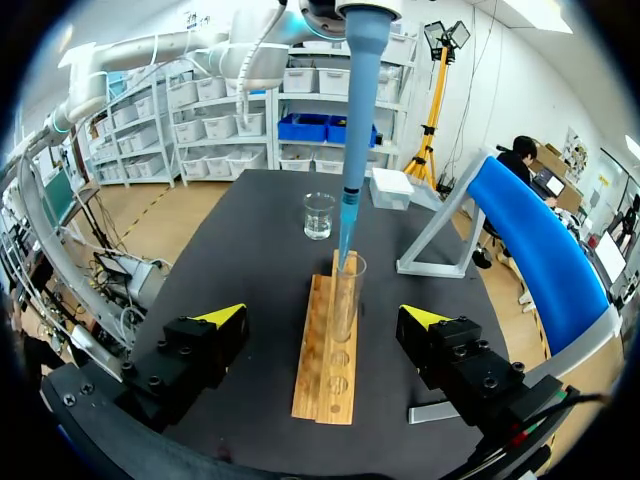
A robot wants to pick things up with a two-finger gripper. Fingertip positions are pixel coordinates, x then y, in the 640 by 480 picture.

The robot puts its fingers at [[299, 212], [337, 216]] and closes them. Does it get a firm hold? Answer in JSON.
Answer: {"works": true}

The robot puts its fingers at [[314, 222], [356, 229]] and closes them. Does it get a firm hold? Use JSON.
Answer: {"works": false, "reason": "finger_hits_object"}

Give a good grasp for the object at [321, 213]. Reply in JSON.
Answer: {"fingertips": [[299, 213], [338, 215]]}

